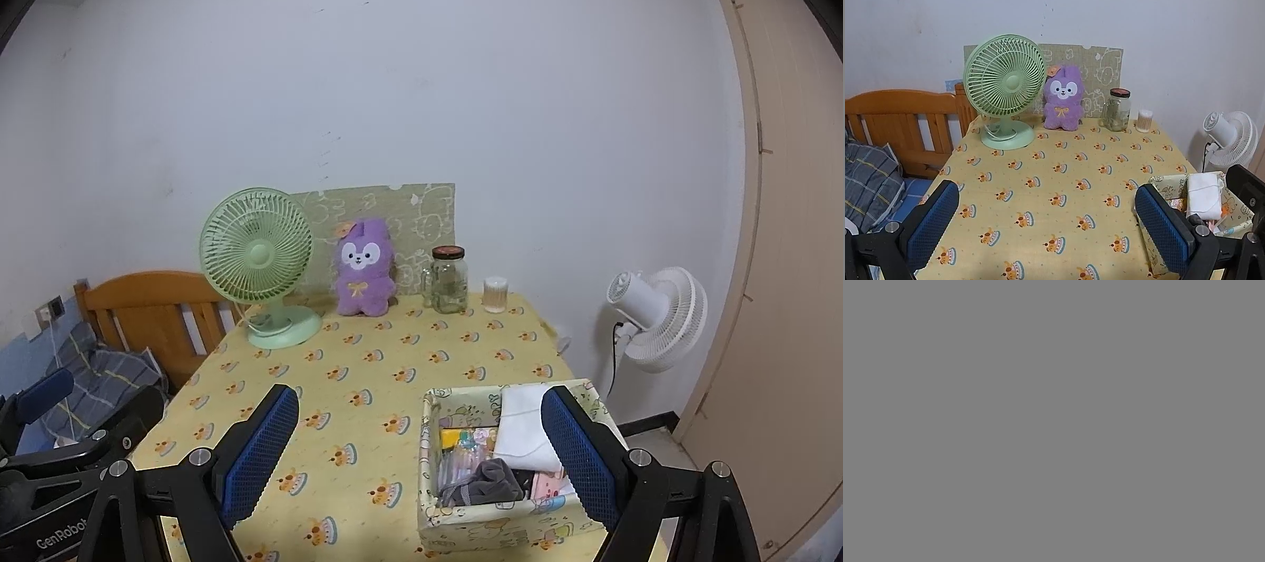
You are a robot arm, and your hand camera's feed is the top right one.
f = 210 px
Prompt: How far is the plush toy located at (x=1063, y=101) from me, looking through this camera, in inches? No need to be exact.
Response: about 28 in

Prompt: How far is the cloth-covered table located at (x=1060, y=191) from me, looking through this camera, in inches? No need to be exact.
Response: about 18 in

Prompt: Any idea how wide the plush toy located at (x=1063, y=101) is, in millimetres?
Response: about 128 mm

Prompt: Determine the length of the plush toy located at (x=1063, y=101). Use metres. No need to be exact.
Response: about 0.22 m

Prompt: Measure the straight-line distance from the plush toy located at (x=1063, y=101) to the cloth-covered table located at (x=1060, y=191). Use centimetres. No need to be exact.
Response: about 33 cm

